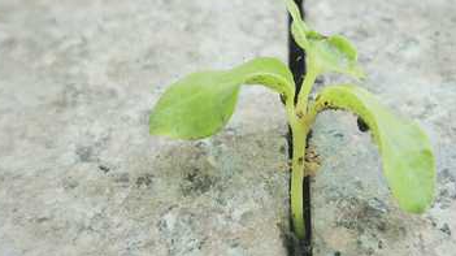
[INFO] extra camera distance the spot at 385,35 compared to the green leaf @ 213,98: 49 mm
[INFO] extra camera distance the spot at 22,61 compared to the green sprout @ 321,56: 49 mm
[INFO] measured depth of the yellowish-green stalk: 119 mm
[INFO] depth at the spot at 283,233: 122 mm
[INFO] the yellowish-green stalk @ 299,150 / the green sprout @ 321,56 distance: 19 mm
